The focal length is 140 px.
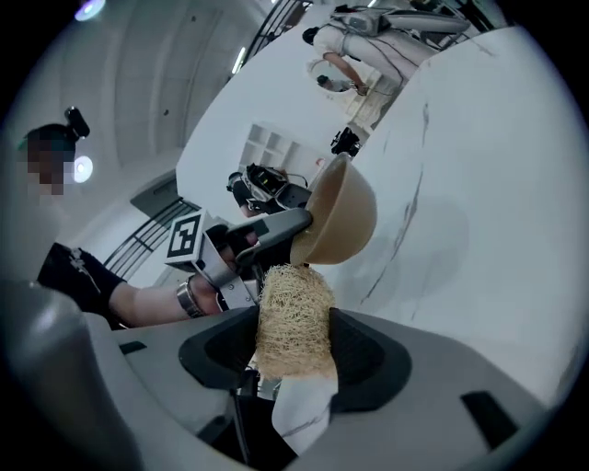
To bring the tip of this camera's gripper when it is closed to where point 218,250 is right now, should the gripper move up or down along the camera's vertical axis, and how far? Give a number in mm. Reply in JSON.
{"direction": "up", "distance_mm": 38}

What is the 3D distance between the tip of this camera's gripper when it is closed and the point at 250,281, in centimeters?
5.2

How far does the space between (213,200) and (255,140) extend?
58.19 inches

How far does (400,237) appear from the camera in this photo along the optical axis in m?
0.143

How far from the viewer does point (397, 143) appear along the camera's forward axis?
21.9 centimetres

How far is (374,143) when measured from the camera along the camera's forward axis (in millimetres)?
335

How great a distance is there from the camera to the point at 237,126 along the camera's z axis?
1690 mm

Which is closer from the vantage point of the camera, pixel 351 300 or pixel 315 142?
pixel 351 300

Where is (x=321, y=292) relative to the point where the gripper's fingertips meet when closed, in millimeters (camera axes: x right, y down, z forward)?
(28, -9, -3)

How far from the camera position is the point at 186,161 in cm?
211.9

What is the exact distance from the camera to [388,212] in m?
0.182

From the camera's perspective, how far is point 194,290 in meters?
0.142

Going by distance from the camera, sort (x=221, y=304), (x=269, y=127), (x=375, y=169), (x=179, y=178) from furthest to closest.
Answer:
(x=179, y=178) → (x=269, y=127) → (x=375, y=169) → (x=221, y=304)

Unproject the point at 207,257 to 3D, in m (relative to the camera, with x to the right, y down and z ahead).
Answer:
(-0.089, 0.020, 0.127)

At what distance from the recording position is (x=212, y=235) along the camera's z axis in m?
0.135

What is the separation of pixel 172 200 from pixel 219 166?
68.94 inches

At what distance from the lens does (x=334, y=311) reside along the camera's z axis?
0.292ft

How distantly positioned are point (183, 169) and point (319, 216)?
3392mm

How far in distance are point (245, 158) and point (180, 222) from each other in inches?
87.87

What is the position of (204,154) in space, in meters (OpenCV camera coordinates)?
(-1.593, -1.468, 1.987)

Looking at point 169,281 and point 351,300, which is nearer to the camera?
point 351,300

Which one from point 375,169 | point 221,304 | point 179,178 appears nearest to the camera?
point 221,304

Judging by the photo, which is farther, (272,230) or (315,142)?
(315,142)

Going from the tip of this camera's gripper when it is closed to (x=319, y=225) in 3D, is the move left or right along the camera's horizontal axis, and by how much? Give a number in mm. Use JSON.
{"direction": "right", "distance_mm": 37}

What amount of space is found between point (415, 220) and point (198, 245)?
239mm

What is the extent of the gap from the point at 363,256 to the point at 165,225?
12.270 feet

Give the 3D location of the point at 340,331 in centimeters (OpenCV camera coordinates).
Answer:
(2.8, 5.9, 7.4)
